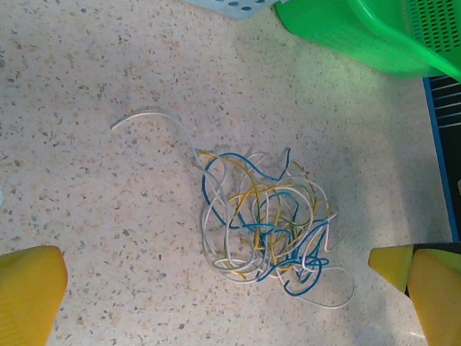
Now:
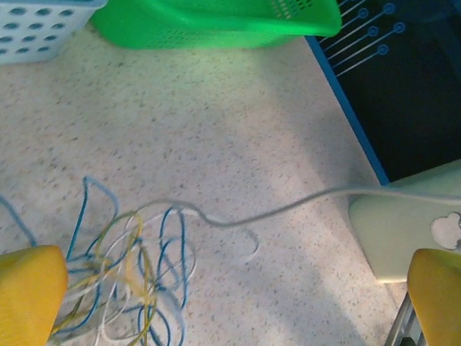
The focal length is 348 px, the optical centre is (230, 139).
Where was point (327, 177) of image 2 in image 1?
[411, 217]
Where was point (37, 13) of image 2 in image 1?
out of view
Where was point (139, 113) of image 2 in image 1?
[287, 92]
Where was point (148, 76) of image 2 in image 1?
[300, 63]
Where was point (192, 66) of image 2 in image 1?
[333, 68]
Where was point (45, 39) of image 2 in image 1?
[256, 0]
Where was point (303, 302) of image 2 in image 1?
[367, 320]
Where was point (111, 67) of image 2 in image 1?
[276, 44]
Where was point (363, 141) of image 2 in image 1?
[447, 198]
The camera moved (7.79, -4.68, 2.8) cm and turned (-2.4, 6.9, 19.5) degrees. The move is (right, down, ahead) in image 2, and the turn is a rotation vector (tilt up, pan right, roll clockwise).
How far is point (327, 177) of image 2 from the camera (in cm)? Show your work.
Same point in image 1: (411, 217)
Lens distortion: small
With the camera's turn undone = (411, 217) rotated by (2.4, -6.9, -19.5) degrees = (373, 144)
Shift in x = 373 - 327 = 46 px
Pixels from centre = 373 - 230 = 143 px
Depth = (focal length * move right - pixels from centre * move ahead) / shift = (348 * 7.79 - 143 * 2.8) / 46 = (2710.92 - 400.4) / 46 = 2310.52 / 46 = 50.2 cm
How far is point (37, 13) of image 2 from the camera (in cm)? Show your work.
Same point in image 1: out of view, so can't triangulate
Estimated depth: about 21.1 cm
